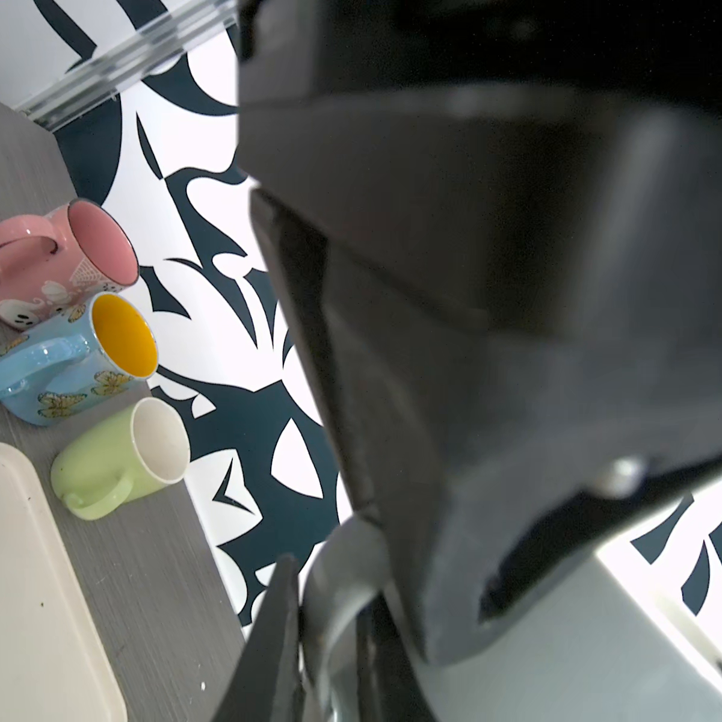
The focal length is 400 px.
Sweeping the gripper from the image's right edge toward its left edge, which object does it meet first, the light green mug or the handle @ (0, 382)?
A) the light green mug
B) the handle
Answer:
A)
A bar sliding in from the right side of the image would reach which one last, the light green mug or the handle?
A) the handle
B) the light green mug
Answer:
A)
